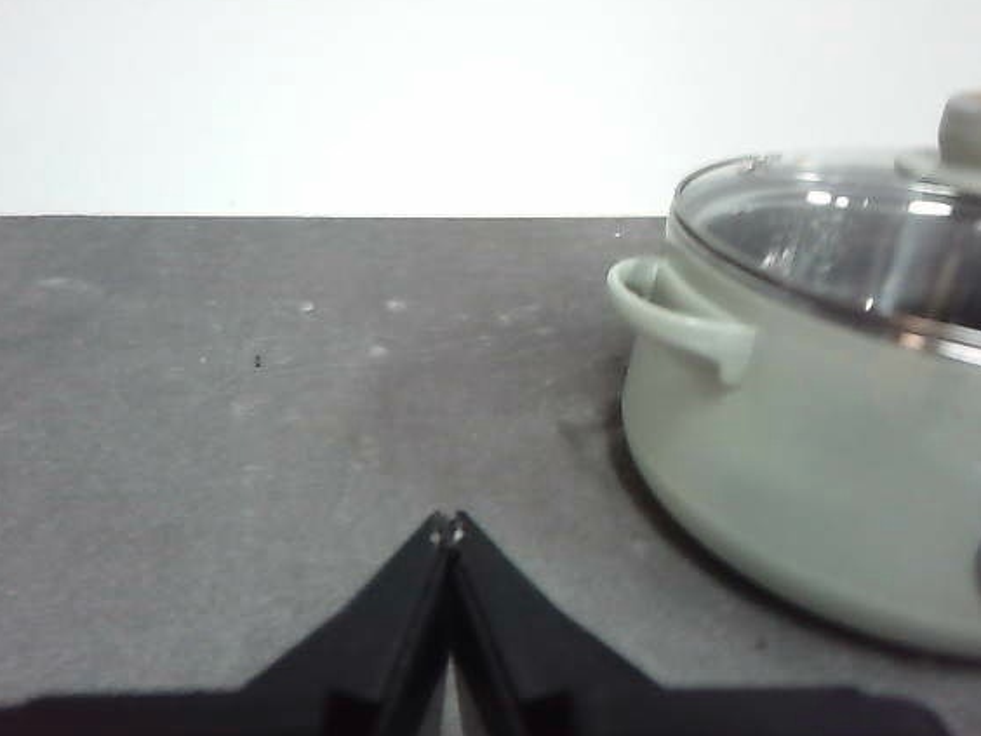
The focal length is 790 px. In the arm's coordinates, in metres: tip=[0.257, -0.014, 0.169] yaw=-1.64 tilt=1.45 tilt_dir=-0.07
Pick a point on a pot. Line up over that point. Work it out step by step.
Pot: at (807, 395)
Going straight down, the gripper lands: below the picture
Error right in the picture: about 0.132 m
Error up in the picture: about 0.145 m
Picture right, in the arm's axes = (cos(yaw), sin(yaw)) = (cos(-1.64), sin(-1.64)) = (-0.069, -0.998)
Picture up, in the arm's axes = (-sin(yaw), cos(yaw)) = (0.998, -0.069)
Move = error right * picture right + error up * picture up = 0.132 * (-0.069, -0.998) + 0.145 * (0.998, -0.069) = (0.136, -0.142) m
New position = tip + move = (0.257, -0.014) + (0.136, -0.142) = (0.393, -0.156) m
Length of the move = sqrt(0.136^2 + (-0.142)^2) = 0.197 m
Lined up to begin with (within 0.02 m)? 0.197 >= 0.02, so no
